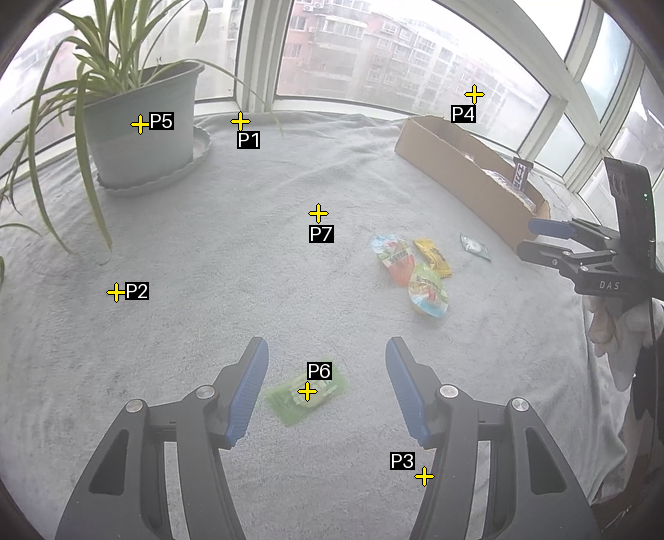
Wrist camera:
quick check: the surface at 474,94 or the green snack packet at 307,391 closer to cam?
The green snack packet at 307,391

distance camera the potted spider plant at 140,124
14.6 cm

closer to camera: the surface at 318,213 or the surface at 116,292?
The surface at 116,292

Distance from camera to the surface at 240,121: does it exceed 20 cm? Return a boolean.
True

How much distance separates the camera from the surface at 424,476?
12.1 cm

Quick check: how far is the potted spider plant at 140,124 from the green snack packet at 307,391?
24.8 cm

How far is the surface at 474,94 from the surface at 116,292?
75.7 cm

